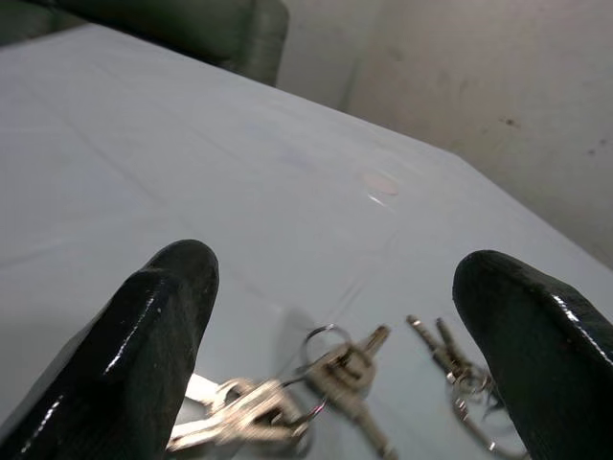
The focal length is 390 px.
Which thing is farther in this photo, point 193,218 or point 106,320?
point 193,218

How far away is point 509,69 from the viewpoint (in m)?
0.92

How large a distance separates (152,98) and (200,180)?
183 millimetres

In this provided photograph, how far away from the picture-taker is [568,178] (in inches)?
32.20

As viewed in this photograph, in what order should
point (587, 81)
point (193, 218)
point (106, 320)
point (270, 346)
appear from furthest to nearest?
point (587, 81) > point (193, 218) > point (270, 346) > point (106, 320)

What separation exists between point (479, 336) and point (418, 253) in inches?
9.33

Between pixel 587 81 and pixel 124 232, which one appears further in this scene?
pixel 587 81

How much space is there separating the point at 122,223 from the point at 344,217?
179 mm

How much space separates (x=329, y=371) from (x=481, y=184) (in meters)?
0.72

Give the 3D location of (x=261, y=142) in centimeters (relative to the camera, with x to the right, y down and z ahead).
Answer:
(-5.4, -9.6, 41.7)

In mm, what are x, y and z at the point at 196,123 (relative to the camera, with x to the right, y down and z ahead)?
(-116, -109, 390)

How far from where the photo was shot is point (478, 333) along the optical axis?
0.302 ft

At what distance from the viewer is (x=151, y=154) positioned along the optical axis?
0.29m

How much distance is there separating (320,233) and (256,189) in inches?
2.58

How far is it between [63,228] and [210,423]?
119 mm

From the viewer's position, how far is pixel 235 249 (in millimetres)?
222

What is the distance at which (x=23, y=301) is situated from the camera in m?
0.14

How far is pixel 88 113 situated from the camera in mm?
307

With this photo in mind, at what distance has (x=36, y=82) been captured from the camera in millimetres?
320

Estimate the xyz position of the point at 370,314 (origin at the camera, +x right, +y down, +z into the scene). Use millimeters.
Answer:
(33, 47, 218)

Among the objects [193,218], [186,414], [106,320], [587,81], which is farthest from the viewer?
[587,81]

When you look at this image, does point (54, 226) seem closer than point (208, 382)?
No

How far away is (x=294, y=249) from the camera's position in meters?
0.25
